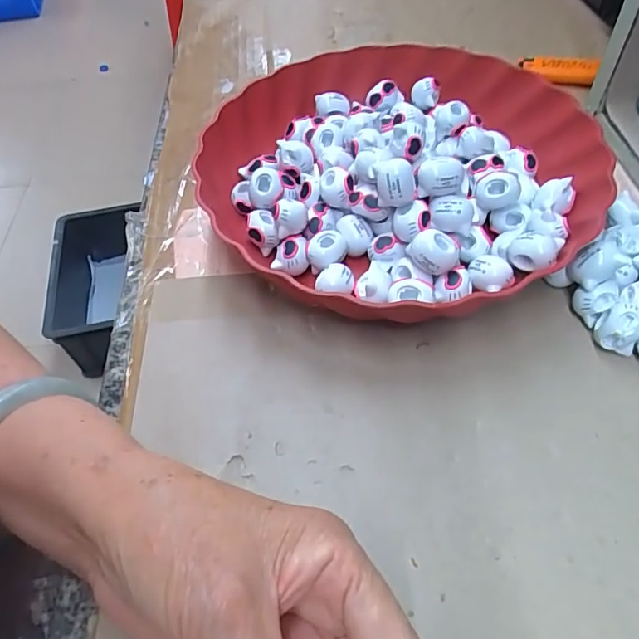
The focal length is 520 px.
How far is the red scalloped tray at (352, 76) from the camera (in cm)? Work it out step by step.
Edges: (195, 198), (614, 169)
Actual size ≈ 27.6 cm
Size in the image = √((614 − 195)² + (198 − 169)²) = 420 px
Distance from the camera = focal length × actual size / size in the image = 520 × 27.6 / 420 = 34.2 cm
